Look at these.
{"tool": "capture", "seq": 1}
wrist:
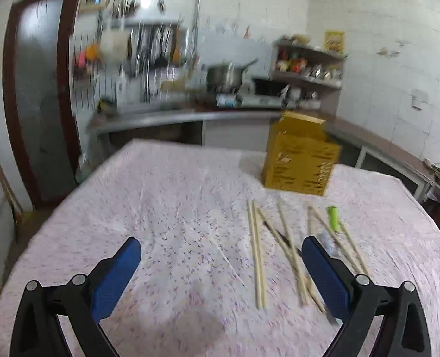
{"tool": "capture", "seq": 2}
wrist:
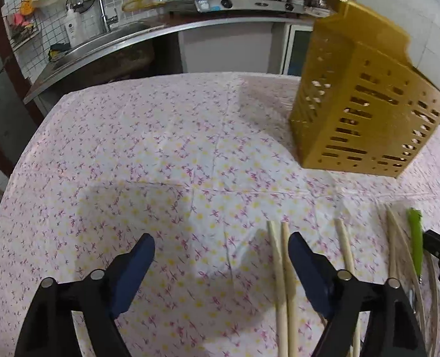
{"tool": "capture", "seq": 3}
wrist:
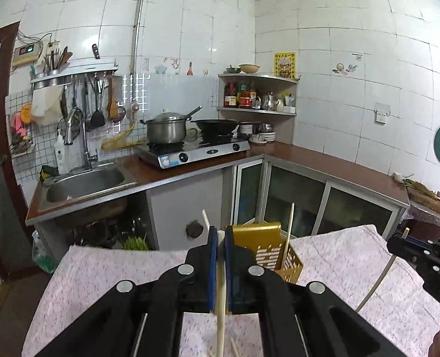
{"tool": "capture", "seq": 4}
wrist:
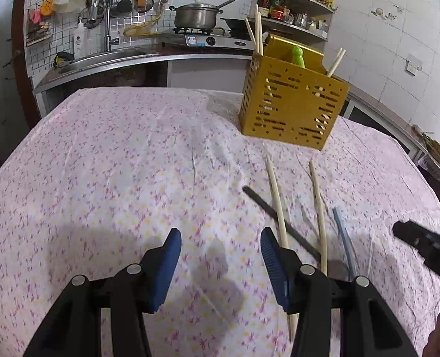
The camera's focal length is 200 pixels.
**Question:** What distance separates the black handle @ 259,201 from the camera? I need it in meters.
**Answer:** 0.209 m

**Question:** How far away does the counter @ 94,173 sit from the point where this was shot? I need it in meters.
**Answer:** 0.197 m

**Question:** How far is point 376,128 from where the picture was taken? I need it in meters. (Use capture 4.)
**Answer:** 0.873 m

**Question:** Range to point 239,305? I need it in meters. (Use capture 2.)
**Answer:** 0.112 m

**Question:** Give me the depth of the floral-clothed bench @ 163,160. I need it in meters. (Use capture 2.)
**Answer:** 0.179 m

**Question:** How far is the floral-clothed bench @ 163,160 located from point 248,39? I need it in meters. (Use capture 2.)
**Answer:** 0.943 m

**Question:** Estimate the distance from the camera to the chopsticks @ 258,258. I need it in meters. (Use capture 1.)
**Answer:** 0.267 m

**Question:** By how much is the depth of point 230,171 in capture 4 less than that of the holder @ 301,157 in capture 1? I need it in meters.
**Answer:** 0.157 m

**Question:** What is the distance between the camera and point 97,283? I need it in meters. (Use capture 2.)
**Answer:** 0.061 m

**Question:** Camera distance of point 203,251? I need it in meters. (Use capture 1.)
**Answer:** 0.270 m

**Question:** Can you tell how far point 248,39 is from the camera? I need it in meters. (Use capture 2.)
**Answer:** 0.799 m

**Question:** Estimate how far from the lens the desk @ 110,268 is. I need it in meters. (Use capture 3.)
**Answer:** 0.395 m

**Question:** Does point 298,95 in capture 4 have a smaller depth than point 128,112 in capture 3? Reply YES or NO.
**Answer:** YES

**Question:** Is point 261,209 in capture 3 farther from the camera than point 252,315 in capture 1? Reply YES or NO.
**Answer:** YES

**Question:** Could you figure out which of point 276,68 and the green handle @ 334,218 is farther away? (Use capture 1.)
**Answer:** Point 276,68

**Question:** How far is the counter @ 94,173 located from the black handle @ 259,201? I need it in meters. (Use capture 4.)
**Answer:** 0.194 m

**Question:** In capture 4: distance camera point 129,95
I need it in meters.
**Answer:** 0.358 m

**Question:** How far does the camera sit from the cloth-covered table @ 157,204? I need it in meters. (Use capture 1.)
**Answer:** 0.349 m

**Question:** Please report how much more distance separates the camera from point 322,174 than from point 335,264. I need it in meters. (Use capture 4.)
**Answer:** 0.104 m

